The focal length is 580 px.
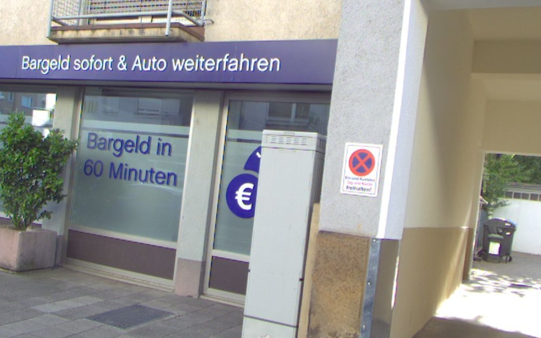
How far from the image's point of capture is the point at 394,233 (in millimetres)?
4741

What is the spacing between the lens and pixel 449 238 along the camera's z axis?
9035mm

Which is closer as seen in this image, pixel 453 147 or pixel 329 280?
pixel 329 280

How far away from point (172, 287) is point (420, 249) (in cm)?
293

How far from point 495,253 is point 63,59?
16934 mm

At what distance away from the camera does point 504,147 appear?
46.1ft

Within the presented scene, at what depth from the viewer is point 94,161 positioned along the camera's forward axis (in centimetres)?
796

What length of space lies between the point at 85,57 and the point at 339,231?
413 cm

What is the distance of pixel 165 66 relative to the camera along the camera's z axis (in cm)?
663

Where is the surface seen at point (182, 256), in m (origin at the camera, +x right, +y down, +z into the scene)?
(-1.07, 1.02, 6.86)

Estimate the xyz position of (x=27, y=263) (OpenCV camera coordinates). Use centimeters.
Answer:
(-304, 113, 687)

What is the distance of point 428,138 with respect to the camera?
6182 mm

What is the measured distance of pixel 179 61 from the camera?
6.59 m

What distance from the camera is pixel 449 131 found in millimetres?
7845

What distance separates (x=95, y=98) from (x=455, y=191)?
18.4 feet

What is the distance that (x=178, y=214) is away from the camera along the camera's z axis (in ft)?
23.4

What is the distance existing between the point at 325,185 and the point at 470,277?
1026 centimetres

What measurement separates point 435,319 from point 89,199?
16.4ft

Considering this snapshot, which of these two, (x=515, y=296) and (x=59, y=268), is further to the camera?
(x=515, y=296)

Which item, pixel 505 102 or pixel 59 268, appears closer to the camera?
pixel 59 268

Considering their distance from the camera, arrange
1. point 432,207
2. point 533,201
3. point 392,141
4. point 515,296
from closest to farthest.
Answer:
point 392,141, point 432,207, point 515,296, point 533,201

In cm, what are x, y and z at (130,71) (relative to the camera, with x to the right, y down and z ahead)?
(-169, -113, 682)

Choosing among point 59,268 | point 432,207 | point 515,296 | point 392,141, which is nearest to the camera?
point 392,141
